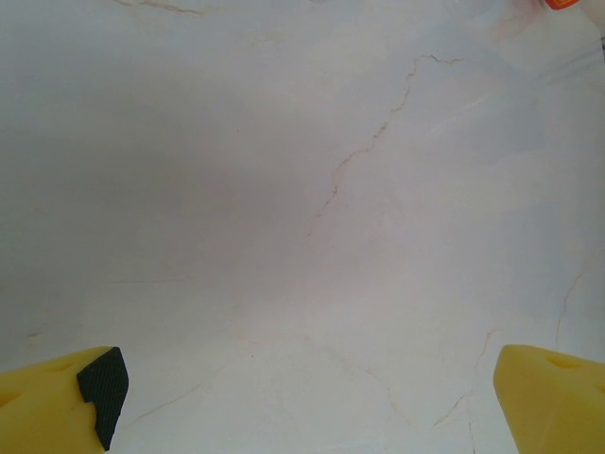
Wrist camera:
> From where this photo was taken, how far away is the spot at [548, 248] (cm)?
roughly 34.7 centimetres
> Which is further off, the spot at [182, 292] or the spot at [543, 422]?
the spot at [182, 292]
> Please determine whether the spot at [507, 432] is closer to the camera than the spot at [293, 48]. (yes/no)
no
